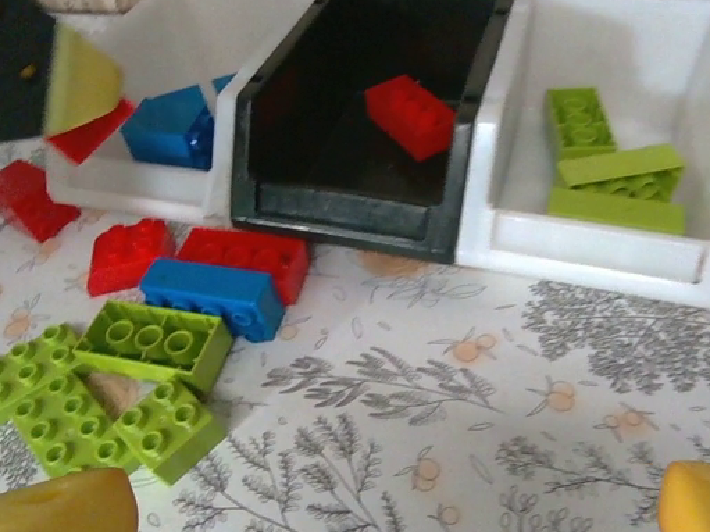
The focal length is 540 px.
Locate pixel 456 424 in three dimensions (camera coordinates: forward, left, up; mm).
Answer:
(232, -44, -69)

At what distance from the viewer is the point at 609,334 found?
0.25 metres

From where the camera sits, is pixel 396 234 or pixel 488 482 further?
pixel 396 234

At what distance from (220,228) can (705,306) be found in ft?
0.79

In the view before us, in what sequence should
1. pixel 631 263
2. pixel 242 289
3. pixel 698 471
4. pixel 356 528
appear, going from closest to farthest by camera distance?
pixel 698 471, pixel 356 528, pixel 631 263, pixel 242 289

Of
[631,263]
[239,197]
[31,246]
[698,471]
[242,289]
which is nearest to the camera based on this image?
[698,471]

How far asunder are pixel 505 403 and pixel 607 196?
116 mm

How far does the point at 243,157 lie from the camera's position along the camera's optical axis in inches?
11.12

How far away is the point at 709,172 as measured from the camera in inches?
9.85

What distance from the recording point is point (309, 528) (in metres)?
0.21

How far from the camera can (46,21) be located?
0.17 meters

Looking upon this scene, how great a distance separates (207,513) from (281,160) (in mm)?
186

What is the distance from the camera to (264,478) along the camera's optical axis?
0.23m

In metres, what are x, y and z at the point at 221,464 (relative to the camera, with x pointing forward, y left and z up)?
(0.235, 0.058, -0.086)

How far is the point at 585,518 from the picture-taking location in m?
0.20

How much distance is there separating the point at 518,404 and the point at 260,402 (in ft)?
0.39

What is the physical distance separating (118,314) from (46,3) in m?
0.48

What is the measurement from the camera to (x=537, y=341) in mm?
254

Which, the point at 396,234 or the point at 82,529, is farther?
the point at 396,234

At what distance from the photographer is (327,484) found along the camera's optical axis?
0.22 meters

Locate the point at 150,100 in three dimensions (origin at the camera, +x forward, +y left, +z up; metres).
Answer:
(0.361, 0.131, 0.106)

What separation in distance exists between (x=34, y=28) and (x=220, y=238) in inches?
5.54

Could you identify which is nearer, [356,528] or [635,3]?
[356,528]
